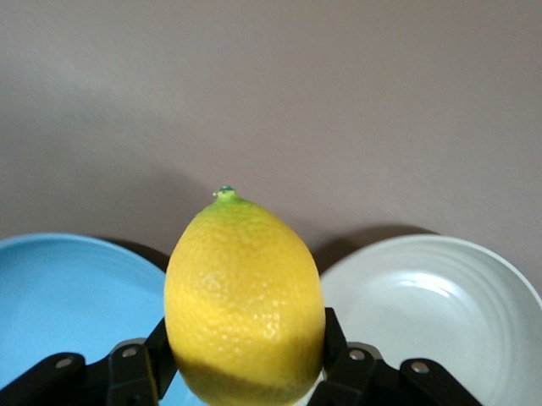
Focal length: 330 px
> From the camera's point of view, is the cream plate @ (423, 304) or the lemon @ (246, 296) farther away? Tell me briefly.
The cream plate is deeper.
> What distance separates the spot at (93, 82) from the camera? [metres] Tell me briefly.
Maybe 0.213m.
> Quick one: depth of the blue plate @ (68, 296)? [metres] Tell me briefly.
The camera is 0.222m from the blue plate @ (68, 296).
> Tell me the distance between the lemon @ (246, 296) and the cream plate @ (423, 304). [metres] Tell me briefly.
approx 0.171m
